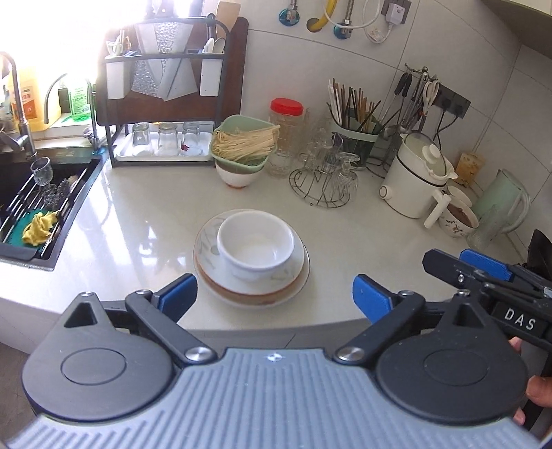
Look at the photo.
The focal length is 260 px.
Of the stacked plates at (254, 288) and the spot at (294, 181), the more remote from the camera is the spot at (294, 181).
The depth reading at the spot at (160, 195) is 54.2 centimeters.
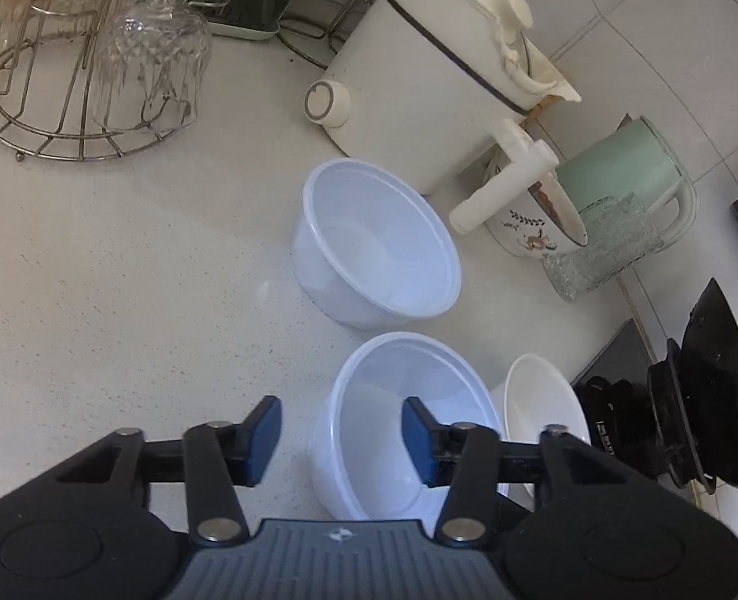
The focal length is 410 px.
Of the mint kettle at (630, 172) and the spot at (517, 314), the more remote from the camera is the mint kettle at (630, 172).
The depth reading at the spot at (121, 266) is 18.3 centimeters.
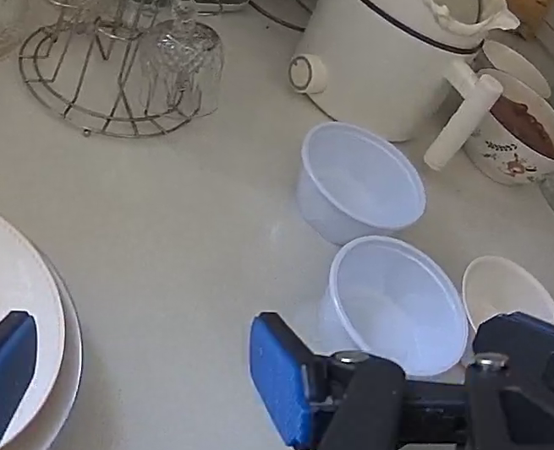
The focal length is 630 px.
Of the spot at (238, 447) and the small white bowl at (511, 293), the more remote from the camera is the small white bowl at (511, 293).
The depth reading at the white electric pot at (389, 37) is 56.1 centimeters.
